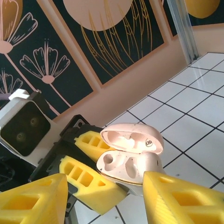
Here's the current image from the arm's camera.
Relative to my fingertips, how far to the side is the open case located at (133,161)? I need it in millimeters. Leave out the unit. Positive means right. Answer: 22
How far ahead of the fingertips is the open case located at (133,161), measured along the gripper's pointing direction? I need it in millimeters. Leave out the unit. Answer: 37
